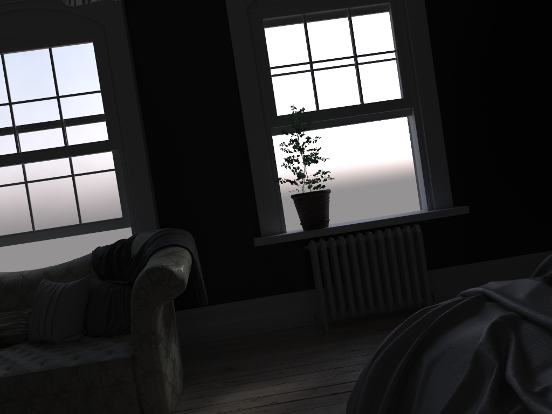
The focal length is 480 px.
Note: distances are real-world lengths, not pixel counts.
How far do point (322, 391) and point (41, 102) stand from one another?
11.5ft

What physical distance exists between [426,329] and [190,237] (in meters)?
1.99

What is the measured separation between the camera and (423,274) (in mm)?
4294

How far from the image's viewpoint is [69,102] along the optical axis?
436cm

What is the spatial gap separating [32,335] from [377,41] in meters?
3.86

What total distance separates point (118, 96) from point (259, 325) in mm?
2480

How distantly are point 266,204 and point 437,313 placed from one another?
8.45 feet

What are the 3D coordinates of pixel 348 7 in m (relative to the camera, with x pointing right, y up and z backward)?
(0.68, 1.96, -4.47)

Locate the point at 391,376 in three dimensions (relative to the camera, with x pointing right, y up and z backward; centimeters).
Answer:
(48, -66, -196)

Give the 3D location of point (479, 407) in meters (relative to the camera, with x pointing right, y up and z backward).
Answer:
(0.56, -0.53, -1.31)

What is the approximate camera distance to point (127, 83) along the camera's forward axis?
14.2 ft

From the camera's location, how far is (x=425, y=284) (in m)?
4.30

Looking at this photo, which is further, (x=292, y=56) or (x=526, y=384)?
(x=292, y=56)

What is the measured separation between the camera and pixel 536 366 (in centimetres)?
141

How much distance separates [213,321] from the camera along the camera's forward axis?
4542mm

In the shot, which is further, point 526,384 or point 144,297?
point 144,297

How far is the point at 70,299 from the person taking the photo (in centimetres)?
343

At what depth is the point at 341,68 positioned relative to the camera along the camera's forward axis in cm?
450

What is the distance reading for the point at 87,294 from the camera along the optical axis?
11.5ft

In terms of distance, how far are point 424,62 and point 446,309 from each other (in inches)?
124

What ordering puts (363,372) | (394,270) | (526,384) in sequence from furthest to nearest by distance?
(394,270) > (363,372) > (526,384)

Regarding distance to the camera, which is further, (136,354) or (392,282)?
(392,282)

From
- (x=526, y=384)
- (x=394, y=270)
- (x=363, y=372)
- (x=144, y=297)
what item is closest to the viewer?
(x=526, y=384)
